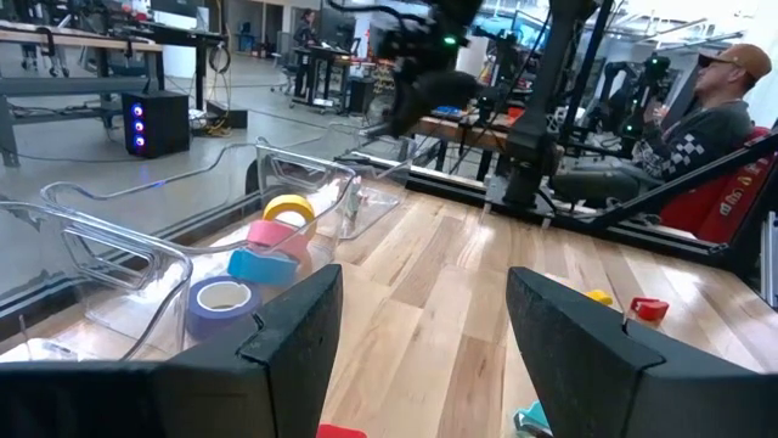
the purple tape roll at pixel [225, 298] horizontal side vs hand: left
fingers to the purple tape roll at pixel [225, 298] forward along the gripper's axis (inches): 8
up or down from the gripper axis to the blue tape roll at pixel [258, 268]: down
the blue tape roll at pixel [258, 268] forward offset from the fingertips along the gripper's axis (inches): 9
